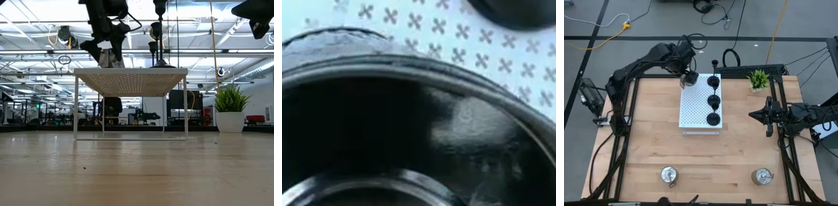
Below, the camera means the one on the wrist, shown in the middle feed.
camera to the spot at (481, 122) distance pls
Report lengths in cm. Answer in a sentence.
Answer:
The spot at (481, 122) lies at roughly 7.5 cm from the camera.
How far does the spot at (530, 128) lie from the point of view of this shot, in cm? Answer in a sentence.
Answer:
The spot at (530, 128) is at a depth of 7.6 cm.
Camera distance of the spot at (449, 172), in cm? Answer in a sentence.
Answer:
From the viewpoint of this photo, the spot at (449, 172) is 7.5 cm away.
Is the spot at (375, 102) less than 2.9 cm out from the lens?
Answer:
no
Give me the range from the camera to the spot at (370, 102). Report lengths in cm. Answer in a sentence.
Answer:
The distance from the camera to the spot at (370, 102) is 7.0 cm.
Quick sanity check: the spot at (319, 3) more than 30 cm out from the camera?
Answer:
no
